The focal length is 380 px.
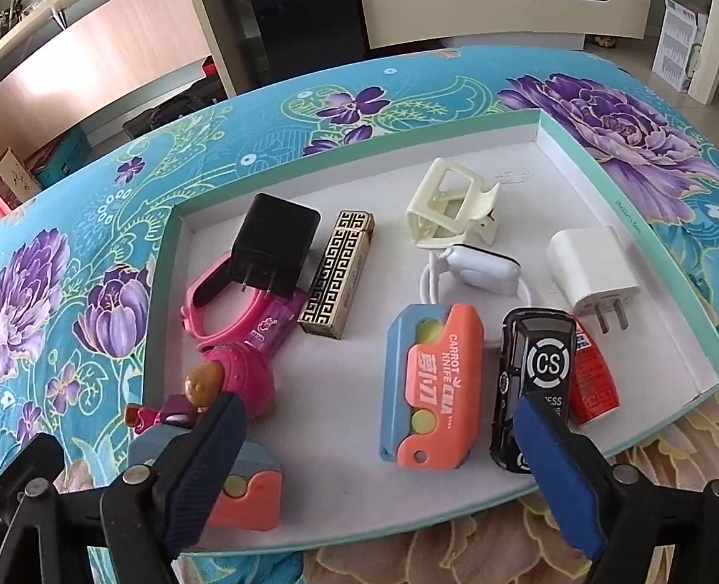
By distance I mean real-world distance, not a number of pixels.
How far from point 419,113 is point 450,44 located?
123.0 centimetres

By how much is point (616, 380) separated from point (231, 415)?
6.92 inches

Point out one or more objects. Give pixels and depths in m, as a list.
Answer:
- orange-and-blue carrot knife (433, 386): 0.148 m
- tray (338, 416): 0.179 m
- pink watch (219, 311): 0.227 m
- red tube (595, 373): 0.146 m
- gold patterned case (338, 273): 0.207 m
- black charger (269, 245): 0.190 m

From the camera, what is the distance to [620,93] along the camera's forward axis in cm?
29.0

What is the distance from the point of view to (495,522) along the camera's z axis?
0.452ft

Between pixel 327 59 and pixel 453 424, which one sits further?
pixel 327 59

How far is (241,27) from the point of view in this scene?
3.763 feet

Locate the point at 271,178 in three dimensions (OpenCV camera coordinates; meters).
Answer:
(-0.063, -0.080, 0.258)

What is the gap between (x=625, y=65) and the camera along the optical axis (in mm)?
1135

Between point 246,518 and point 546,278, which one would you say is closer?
point 246,518

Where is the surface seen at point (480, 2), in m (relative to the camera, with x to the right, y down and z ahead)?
(0.404, -1.005, 0.995)

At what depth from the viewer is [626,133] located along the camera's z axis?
9.99 inches

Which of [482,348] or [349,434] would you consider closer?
[482,348]

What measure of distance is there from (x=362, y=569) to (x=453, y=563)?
1.58 inches

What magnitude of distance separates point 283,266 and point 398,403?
0.289 ft

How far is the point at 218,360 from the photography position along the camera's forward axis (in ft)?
0.52

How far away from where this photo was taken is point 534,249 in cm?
20.9

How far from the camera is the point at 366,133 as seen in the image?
30.1cm
